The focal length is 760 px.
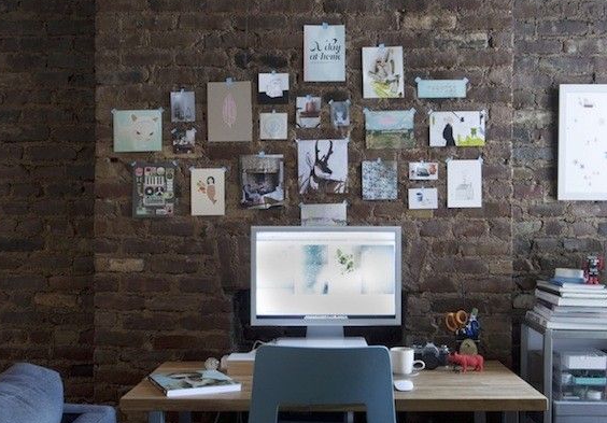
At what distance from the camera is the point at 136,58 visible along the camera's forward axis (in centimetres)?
299

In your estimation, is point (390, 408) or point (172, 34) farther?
point (172, 34)

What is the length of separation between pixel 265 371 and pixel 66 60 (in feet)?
6.02

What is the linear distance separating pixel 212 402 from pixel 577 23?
215 cm

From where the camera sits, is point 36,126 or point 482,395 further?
point 36,126

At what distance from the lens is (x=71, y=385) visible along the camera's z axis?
322 centimetres

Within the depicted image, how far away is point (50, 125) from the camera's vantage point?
3.25 meters

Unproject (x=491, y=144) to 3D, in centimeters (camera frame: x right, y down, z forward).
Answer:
(74, -26, 298)

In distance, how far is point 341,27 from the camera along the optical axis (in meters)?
2.98

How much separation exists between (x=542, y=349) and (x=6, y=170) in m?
2.31

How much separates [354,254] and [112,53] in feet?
4.07

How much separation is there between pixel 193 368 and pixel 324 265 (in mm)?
615

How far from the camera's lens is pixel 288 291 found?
9.27ft

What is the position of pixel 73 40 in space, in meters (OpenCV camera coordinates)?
(-0.99, -0.73, 3.25)

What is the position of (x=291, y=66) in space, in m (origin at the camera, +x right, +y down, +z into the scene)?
(-0.05, -0.57, 2.99)

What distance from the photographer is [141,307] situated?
9.80 feet

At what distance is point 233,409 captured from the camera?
228cm

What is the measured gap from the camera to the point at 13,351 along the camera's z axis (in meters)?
3.24

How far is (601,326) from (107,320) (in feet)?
6.09

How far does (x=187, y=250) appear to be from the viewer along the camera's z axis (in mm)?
2987
